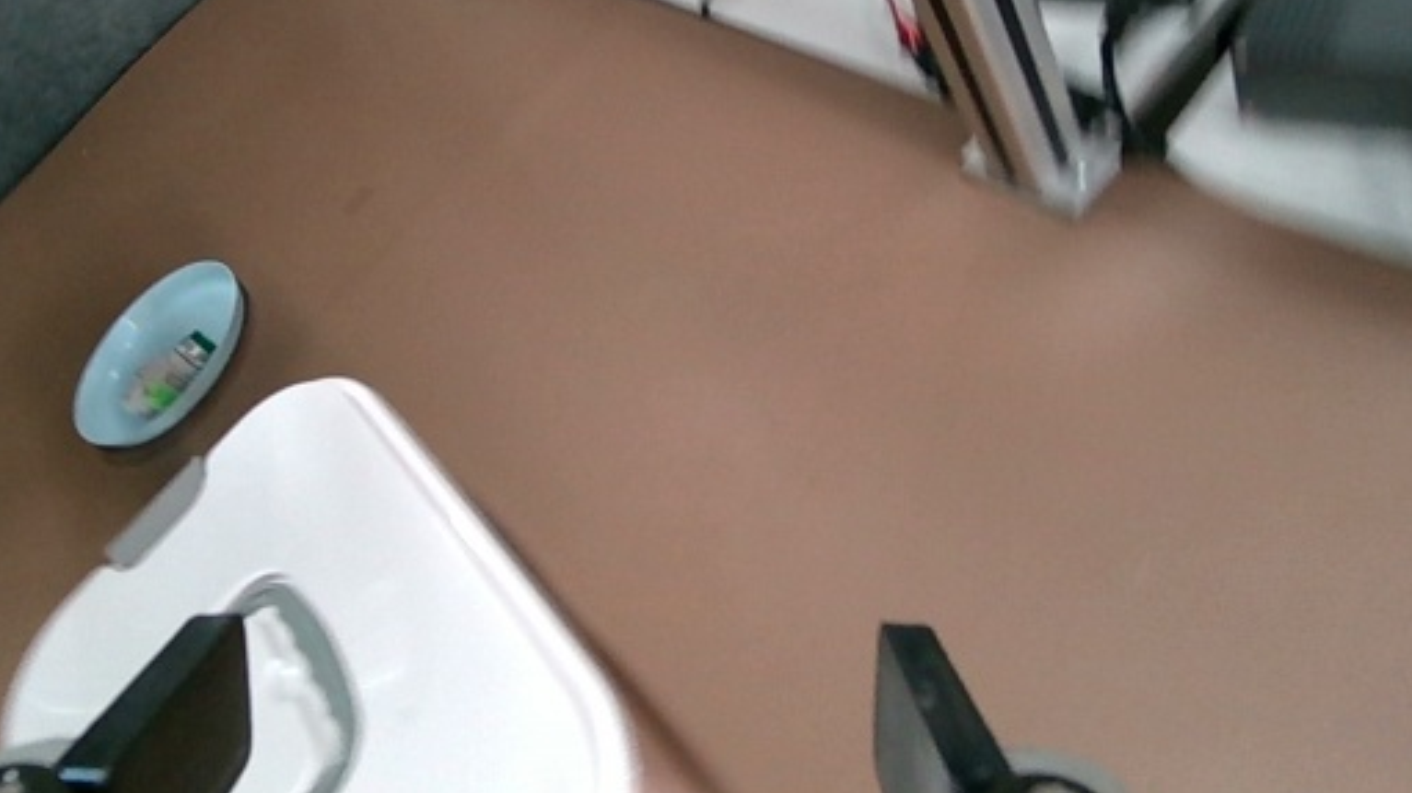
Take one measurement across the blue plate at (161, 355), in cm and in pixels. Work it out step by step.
Actual size ≈ 18.6 cm
Edges: (82, 438), (238, 282)
Size in pixels = √((238 − 82)² + (438 − 282)²) = 221 px
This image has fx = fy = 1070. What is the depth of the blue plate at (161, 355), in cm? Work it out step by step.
Distance = focal length × actual size ÷ size in pixels = 1070 × 18.6 ÷ 221 = 90.1 cm
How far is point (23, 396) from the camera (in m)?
1.04
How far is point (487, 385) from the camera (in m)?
0.71
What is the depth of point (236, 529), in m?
0.51
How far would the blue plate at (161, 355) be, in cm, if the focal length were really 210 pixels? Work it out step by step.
Distance = focal length × actual size ÷ size in pixels = 210 × 18.6 ÷ 221 = 17.7 cm
